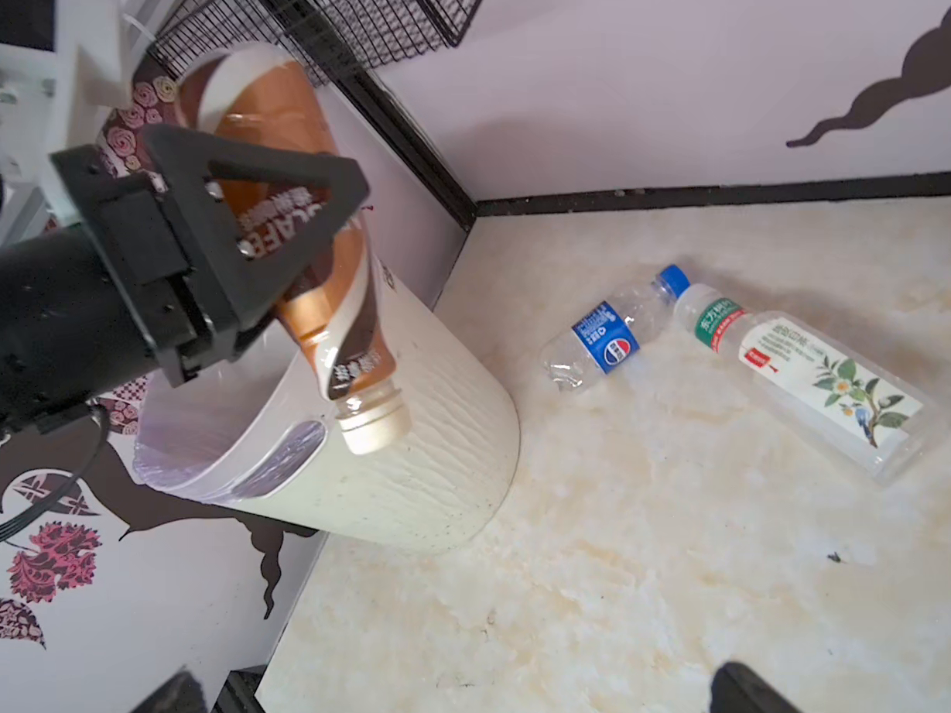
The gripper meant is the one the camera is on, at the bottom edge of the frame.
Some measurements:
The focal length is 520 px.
Relative to the TCP, is the blue label at [607, 342] off to the right? Answer yes or no. yes
Is the brown bottle at [333, 311] within 3 cm of the gripper's line of approach? Answer yes or no. no
how far from the bin at [425, 454] are the gripper tips right now 36.4 cm
